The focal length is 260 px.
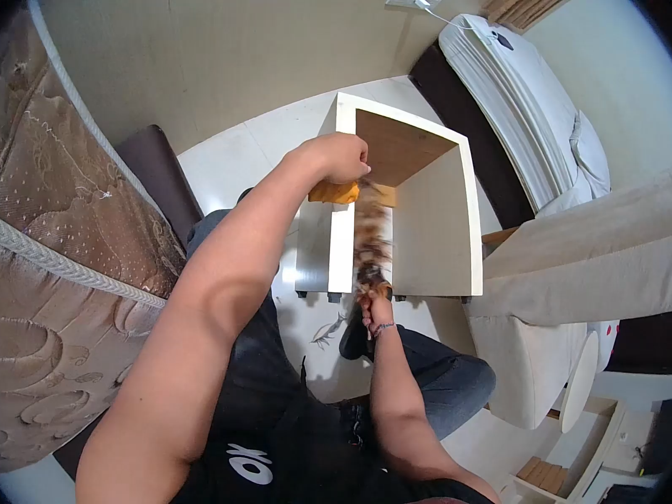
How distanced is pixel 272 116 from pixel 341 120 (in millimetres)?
528

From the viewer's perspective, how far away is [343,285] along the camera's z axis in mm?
470

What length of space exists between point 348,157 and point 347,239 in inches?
7.32

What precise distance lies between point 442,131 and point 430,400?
0.659 meters

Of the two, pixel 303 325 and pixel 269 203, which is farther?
pixel 303 325

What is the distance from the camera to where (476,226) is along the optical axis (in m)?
0.593

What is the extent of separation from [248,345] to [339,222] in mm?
271

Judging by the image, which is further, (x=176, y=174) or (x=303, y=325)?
(x=303, y=325)

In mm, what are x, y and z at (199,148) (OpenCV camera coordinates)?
(-488, -378, 790)

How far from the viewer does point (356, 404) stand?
0.481 meters

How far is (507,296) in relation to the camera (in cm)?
53.5

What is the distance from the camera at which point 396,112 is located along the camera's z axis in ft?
1.876

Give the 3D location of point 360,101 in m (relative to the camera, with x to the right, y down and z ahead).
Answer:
(0.062, -0.363, 0.548)

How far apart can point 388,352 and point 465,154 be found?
0.553 m

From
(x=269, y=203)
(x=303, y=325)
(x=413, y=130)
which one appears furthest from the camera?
(x=303, y=325)

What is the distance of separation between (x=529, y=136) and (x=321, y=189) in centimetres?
96.6

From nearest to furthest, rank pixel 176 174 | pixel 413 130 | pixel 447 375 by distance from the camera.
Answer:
1. pixel 447 375
2. pixel 176 174
3. pixel 413 130

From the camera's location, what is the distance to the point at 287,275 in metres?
0.852

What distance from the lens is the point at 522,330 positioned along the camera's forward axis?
51.2 centimetres

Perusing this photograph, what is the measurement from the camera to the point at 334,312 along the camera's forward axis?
0.857m

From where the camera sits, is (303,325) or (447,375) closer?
(447,375)

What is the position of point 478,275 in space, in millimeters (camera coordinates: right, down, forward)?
(356, 55, 575)

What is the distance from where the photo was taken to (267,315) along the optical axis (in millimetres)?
376
